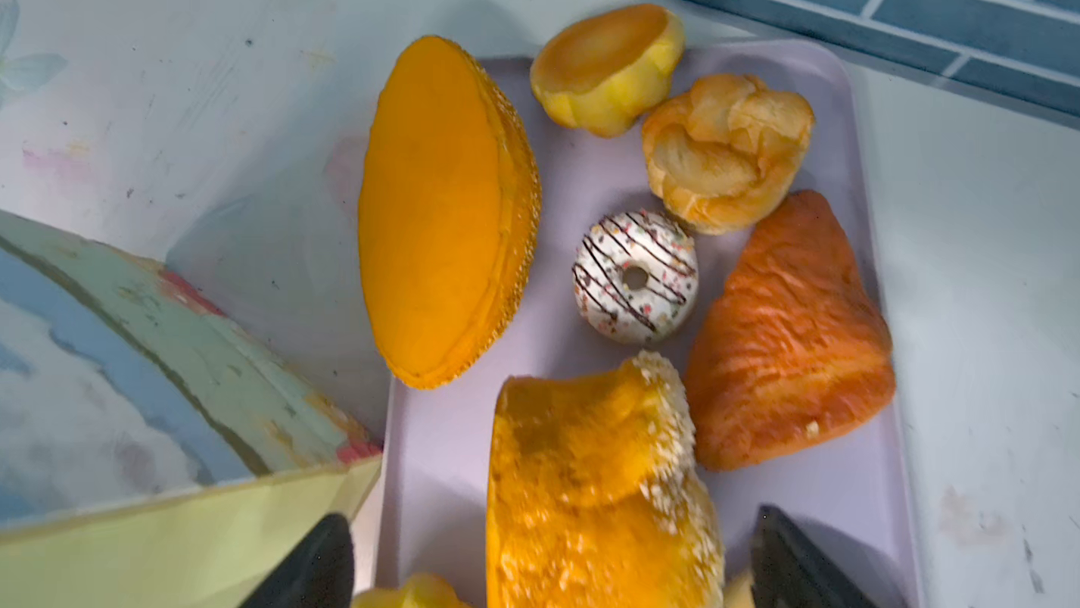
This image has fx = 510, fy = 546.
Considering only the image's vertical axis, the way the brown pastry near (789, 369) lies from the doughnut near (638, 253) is down.
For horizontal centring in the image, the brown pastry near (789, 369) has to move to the left.
